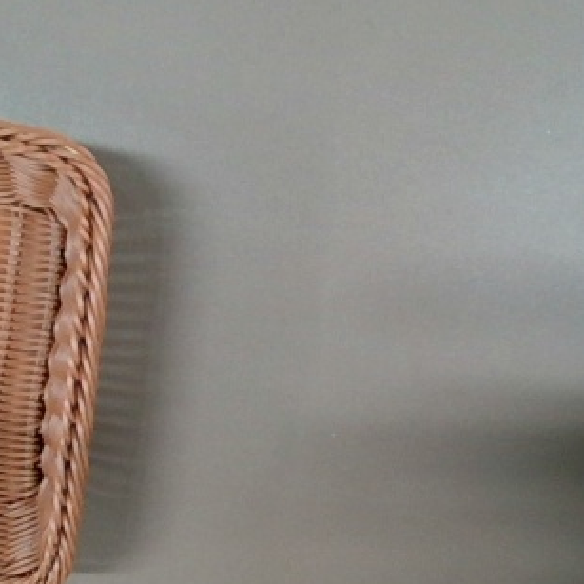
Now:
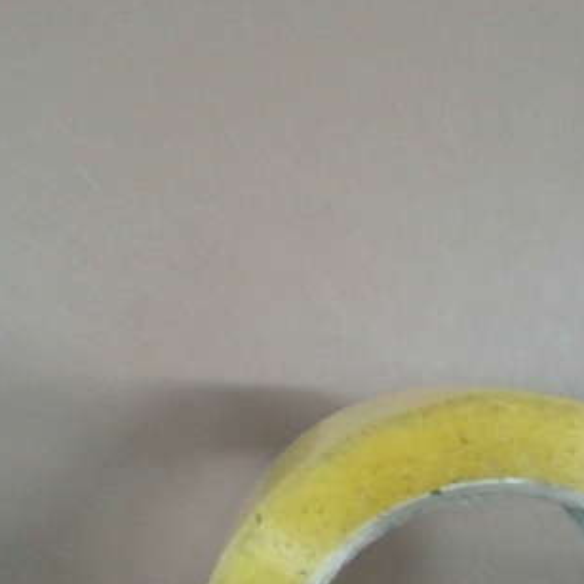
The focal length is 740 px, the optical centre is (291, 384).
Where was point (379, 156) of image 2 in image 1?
out of view
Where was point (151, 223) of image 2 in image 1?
[582, 156]
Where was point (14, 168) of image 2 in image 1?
[506, 128]
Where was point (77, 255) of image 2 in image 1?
[541, 178]
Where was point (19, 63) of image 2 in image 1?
[509, 65]
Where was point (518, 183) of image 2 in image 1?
out of view
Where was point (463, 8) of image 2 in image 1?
out of view
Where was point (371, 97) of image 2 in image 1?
out of view
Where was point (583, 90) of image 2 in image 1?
out of view
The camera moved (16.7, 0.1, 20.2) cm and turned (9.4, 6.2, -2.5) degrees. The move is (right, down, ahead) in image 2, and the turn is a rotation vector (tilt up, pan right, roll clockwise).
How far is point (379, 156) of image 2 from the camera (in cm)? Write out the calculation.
Same point in image 1: out of view, so can't triangulate
Depth ≈ 25.1 cm
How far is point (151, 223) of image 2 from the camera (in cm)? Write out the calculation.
Same point in image 1: (582, 156)
Lens distortion: small
With the camera's turn undone = (582, 156) rotated by (-9.4, -6.2, 2.5) degrees = (491, 299)
Parallax in x = 491 - 151 = 340 px
Pixels from centre = 491 - 291 = 200 px
Depth = (focal length · move right - pixels from centre · move ahead) / parallax = (740 · 16.7 - 200 · 20.2) / 340 = (12358 - 4040) / 340 = 8318 / 340 = 24.5 cm
